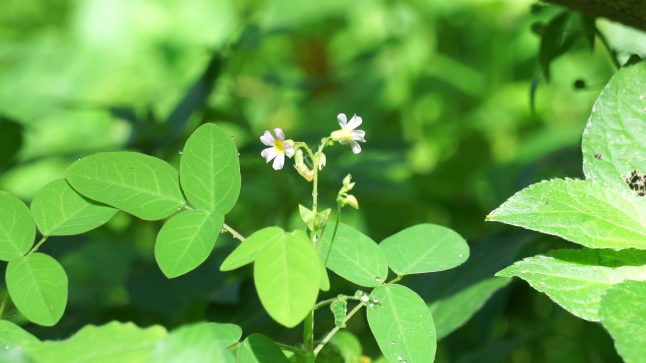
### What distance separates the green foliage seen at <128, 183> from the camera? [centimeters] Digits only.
28

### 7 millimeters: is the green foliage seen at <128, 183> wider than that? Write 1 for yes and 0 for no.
1

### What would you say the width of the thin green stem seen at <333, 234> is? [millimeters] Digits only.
1

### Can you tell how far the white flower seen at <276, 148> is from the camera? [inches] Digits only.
11

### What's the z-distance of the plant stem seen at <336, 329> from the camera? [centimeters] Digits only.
27

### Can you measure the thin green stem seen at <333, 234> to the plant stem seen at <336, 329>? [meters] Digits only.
0.03

